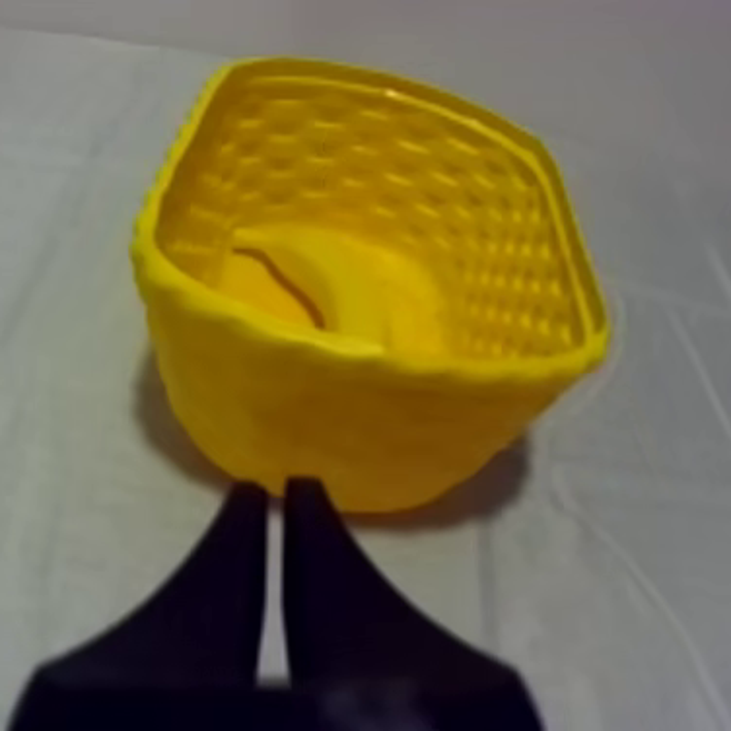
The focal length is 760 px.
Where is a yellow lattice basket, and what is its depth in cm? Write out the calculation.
Pixel: (368, 391)
Endpoints: (139, 218), (589, 368)
Size in the image = sqrt((589 - 139)^2 + (368 - 218)^2) = 474 px
Physical size ≈ 16.4 cm
Distance = focal length * physical size / size in the image = 760 * 16.4 / 474 = 26.3 cm
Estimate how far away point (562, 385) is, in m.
0.254
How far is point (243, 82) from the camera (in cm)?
35.7
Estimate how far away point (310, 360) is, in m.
0.234
